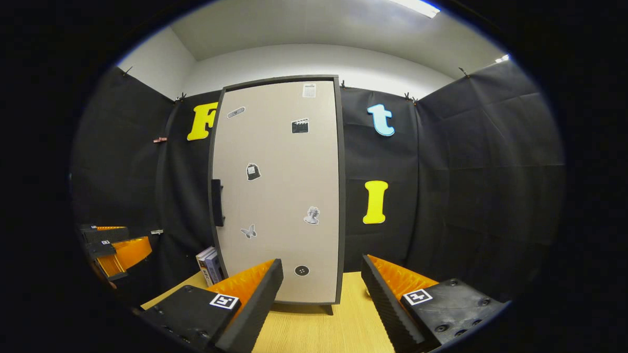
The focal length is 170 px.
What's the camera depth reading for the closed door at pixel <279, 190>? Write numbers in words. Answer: Forty-three centimetres.
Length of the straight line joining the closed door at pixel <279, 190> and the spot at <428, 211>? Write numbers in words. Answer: One hundred six centimetres.
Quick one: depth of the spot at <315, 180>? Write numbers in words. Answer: Forty-three centimetres.
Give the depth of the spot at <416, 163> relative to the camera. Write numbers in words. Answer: One hundred eleven centimetres.
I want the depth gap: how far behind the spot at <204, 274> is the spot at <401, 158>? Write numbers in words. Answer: Sixty-four centimetres.
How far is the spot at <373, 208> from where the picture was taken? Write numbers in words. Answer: One hundred five centimetres.
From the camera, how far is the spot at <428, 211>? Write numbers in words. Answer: Ninety-five centimetres.
